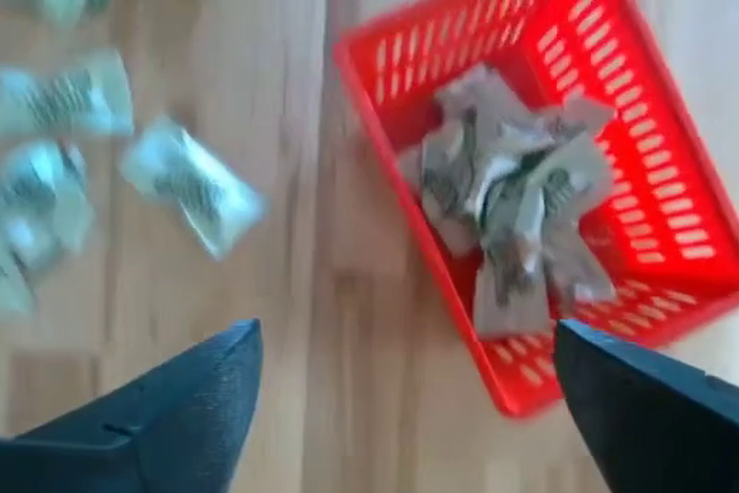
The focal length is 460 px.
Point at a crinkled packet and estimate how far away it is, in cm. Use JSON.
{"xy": [174, 171], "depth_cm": 20.7}
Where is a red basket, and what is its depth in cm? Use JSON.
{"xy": [567, 47], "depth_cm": 20.0}
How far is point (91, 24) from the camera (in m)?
0.210
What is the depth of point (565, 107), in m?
0.200
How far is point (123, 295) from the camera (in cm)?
20.7
